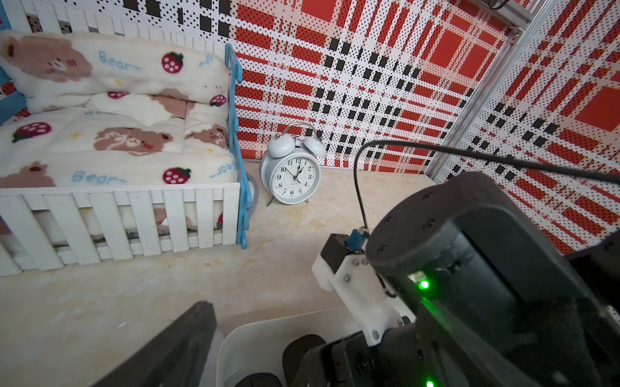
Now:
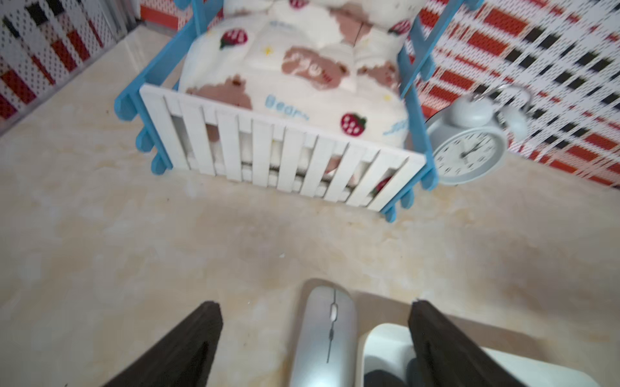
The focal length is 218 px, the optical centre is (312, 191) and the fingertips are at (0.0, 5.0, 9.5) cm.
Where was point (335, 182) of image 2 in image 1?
[173, 230]
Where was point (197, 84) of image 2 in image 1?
out of view
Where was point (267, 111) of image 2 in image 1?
[75, 185]
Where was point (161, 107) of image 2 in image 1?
out of view
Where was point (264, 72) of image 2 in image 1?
[72, 153]
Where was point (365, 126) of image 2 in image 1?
[190, 175]
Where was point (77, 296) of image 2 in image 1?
out of view
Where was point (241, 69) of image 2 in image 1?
[41, 156]
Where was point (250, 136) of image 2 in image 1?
[49, 212]
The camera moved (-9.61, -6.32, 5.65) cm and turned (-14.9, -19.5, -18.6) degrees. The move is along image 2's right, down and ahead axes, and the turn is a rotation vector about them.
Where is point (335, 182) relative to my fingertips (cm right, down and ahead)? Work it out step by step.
Same point in image 1: (173, 230)
Lens distortion: small
With the camera's turn undone = (173, 230) rotated by (14.9, 19.5, 18.6) degrees = (264, 142)
Disparity in x = 264 - 335 = -71 px
Pixels from centre = 264 - 312 = -48 px
Depth = (focal length × move right - pixels from centre × move ahead) / disparity = (218 × (-9.61) - (-48) × 5.65) / (-71) = (-2094.98 - (-271.2)) / (-71) = -1823.78 / (-71) = 25.7 cm
Right of the camera = (x - centre x) × depth / focal length = (335 - 312) × 25.7 / 218 = 2.7 cm
Down from the camera = (y - centre y) × depth / focal length = (182 - 191) × 25.7 / 218 = -1.1 cm
From the fingertips = (right, down, depth) - fingertips = (2.7, -1.1, 25.7) - (0.0, 5.0, 9.5) = (2.7, -6.1, 16.2) cm
Between the fingers? no
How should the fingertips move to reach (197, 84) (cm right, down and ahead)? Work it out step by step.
Same point in image 1: out of view, so can't triangulate
Depth by eye ≈ 24.6 cm
Right of the camera ≈ -13.0 cm
Down from the camera ≈ -11.3 cm
From the fingertips = (right, down, depth) - fingertips = (-13.0, -11.3, 24.6) - (0.0, 5.0, 9.5) = (-13.0, -16.3, 15.1) cm
Between the fingers? no
